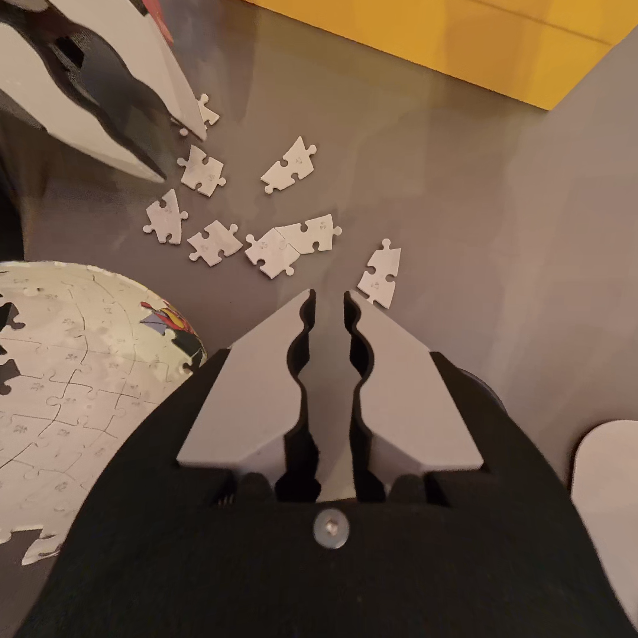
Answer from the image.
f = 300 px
quick q: point [8, 506] farther from cam than point [360, 60]?
A: No
B: Yes
A
Which sits closer to the camera, point [104, 154] or point [414, 65], in this frame?
A: point [104, 154]
B: point [414, 65]
A
Which is the more faraway one, point [598, 293] or point [382, 319]?
A: point [382, 319]
B: point [598, 293]
B
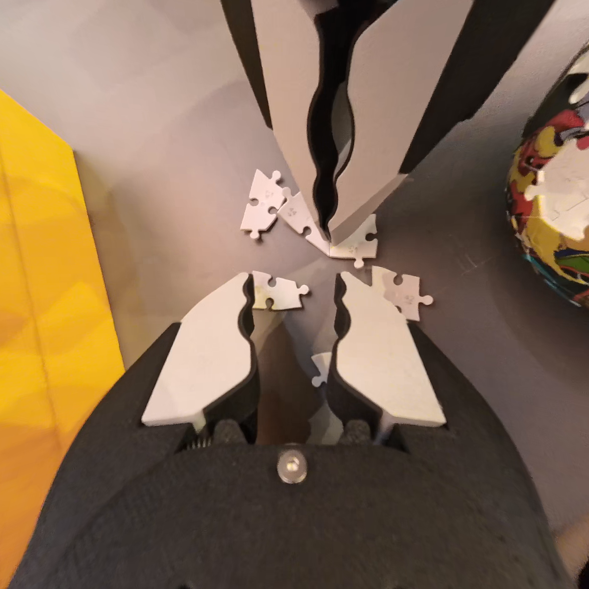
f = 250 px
quick q: point [265, 65] farther from cam than point [75, 298]?
A: Yes
B: No
B
Which sits closer to the camera, point [122, 506] or point [427, 80], in this frame?
A: point [427, 80]
B: point [122, 506]
B
Which is the more faraway one, point [44, 204] or point [239, 413]?
A: point [239, 413]
B: point [44, 204]
B
